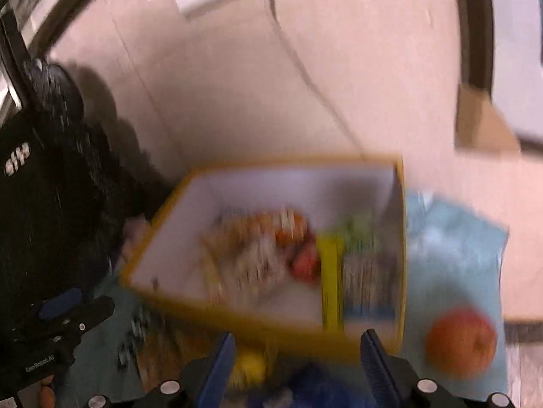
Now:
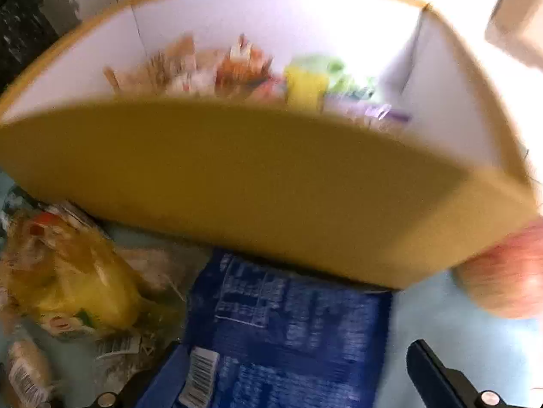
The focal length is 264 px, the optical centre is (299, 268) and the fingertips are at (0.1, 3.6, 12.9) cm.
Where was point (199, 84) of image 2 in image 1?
[266, 251]
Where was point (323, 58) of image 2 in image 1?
[341, 215]
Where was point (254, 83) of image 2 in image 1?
[299, 245]
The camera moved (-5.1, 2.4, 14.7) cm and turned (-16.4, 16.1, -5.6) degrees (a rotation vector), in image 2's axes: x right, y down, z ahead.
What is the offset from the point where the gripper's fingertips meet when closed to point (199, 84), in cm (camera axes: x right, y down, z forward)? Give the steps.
In image 1: (266, 251)
Lens distortion: too large to triangulate
Estimated depth ≈ 17.1 cm
Right of the camera ≈ -8.4 cm
Down from the camera ≈ -15.5 cm
Offset = (right, down, depth) - fingertips = (-8.4, -15.5, 17.1) - (0.1, 3.6, 12.9) = (-8.5, -19.1, 4.2) cm
Would the fingertips close on that exact spot? no
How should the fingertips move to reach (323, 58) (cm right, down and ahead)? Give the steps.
In image 1: (341, 215)
Lens distortion: too large to triangulate
Estimated depth ≈ 19.7 cm
Right of the camera ≈ 2.3 cm
Down from the camera ≈ -20.5 cm
Offset = (right, down, depth) - fingertips = (2.3, -20.5, 19.7) - (0.1, 3.6, 12.9) = (2.2, -24.1, 6.8) cm
Would the fingertips close on that exact spot? no
